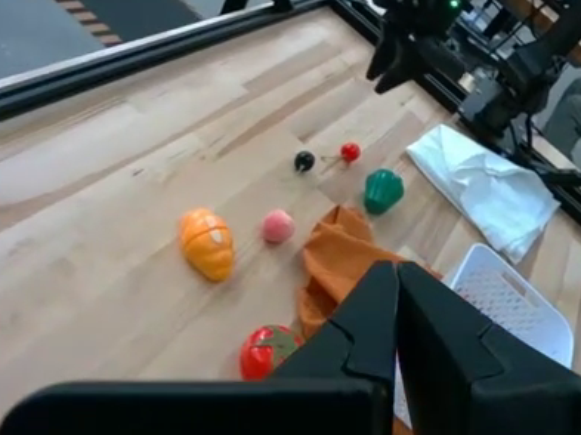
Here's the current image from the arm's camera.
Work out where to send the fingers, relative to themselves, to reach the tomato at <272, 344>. 8.0 centimetres to the left; 18.1 centimetres down; 22.3 centimetres forward.
